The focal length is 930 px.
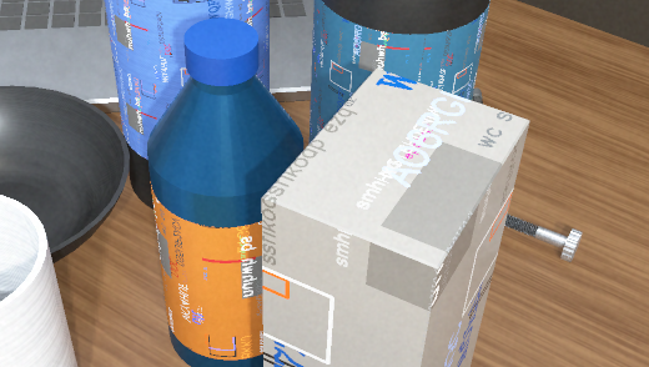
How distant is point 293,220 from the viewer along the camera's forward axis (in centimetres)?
32.7

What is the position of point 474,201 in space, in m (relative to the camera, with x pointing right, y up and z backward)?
(0.054, -0.006, -0.330)

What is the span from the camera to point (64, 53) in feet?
2.163

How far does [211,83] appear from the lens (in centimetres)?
37.4

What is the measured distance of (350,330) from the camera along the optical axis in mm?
350

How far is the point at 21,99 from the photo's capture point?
1.895ft

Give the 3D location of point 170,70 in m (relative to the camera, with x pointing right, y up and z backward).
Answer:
(-0.080, 0.059, -0.485)

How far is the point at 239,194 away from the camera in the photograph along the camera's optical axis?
389 millimetres

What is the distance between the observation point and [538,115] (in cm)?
64.7

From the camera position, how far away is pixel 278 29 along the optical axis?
2.273 feet
